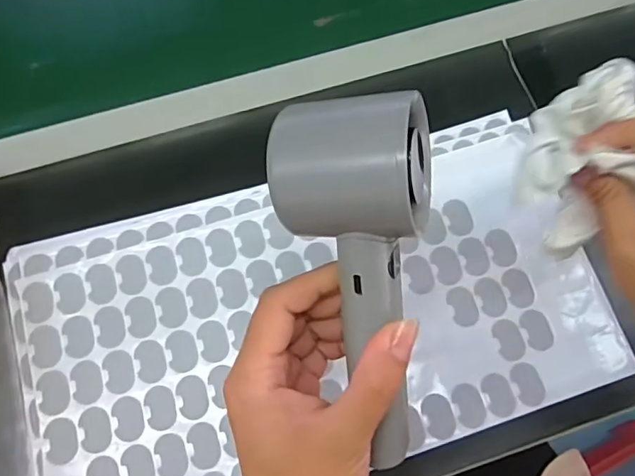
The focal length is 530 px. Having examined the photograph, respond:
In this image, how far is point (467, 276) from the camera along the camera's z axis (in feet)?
1.276

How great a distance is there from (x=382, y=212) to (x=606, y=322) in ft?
0.876

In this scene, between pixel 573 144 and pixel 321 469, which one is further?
pixel 573 144

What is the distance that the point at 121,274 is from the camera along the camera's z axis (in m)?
0.387

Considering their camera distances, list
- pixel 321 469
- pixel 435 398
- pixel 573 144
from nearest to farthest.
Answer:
pixel 321 469, pixel 573 144, pixel 435 398

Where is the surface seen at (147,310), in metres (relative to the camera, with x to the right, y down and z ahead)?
(-0.121, 0.051, 0.379)

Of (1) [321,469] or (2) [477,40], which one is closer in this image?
(1) [321,469]

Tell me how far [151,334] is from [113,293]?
0.042m

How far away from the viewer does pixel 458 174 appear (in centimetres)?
41.5

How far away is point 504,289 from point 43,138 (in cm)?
36.1

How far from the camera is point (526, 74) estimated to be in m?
0.450

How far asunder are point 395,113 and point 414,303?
220 millimetres

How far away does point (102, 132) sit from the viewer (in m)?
0.418

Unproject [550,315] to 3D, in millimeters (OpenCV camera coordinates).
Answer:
(169, 56, 379)

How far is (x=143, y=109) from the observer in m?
0.422

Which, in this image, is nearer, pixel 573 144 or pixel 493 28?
pixel 573 144

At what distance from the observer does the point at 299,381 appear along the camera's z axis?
253mm

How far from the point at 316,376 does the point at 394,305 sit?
6.7 centimetres

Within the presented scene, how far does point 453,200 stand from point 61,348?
0.304 metres

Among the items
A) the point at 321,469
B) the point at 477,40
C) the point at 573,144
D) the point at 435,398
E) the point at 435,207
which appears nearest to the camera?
the point at 321,469

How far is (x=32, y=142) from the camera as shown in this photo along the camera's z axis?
401 millimetres

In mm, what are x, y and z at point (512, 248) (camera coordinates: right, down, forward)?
(147, 8, 394)

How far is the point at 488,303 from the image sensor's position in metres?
0.382
